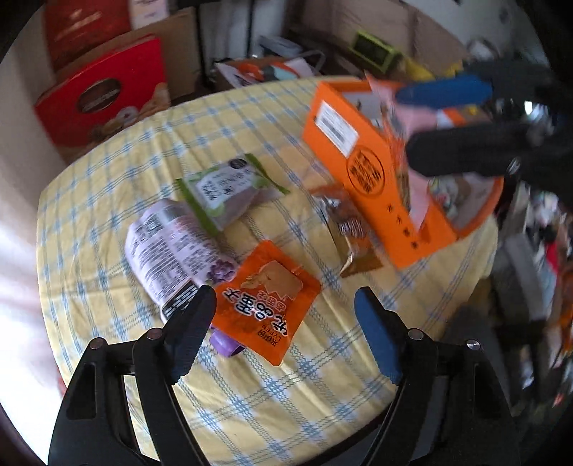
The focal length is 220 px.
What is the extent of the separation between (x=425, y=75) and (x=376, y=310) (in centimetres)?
121.7

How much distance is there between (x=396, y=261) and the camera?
0.180 metres

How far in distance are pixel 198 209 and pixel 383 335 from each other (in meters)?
0.153

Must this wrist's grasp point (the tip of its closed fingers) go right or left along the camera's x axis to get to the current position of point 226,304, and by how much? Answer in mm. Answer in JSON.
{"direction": "left", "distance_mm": 35}

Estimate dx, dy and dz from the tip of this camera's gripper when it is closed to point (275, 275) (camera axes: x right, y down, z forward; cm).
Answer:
(-0.6, -0.4, 2.2)

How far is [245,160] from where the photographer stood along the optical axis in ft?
0.662

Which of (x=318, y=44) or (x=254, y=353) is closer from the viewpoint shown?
(x=254, y=353)

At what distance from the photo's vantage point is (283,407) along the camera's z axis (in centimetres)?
12.2

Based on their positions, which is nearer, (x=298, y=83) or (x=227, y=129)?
(x=227, y=129)

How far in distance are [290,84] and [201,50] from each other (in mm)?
580

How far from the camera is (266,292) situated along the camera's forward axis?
0.463 feet

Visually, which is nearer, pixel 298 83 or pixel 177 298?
pixel 177 298

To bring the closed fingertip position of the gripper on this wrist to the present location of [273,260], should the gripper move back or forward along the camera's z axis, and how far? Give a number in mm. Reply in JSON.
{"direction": "forward", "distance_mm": 30}

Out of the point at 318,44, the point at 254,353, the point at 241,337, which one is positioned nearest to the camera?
the point at 241,337

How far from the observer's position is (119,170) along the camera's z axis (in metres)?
0.187

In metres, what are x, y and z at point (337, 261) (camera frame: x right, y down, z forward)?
(0.044, 0.025, 0.178)

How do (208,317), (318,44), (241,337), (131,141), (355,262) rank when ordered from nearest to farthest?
(208,317), (241,337), (355,262), (131,141), (318,44)

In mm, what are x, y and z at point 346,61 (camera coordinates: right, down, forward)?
(201, -545, 537)

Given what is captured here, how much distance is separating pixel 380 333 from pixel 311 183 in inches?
6.29

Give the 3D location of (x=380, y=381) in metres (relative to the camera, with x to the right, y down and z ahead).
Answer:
(0.076, 0.120, 0.134)

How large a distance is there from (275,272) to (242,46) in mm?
1060

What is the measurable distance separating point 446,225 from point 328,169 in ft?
0.428

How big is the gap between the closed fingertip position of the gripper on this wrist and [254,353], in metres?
0.056

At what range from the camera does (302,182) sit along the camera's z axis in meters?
0.209

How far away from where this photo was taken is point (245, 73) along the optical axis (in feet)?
1.827

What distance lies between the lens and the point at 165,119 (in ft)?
0.725

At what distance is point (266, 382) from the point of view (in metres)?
0.130
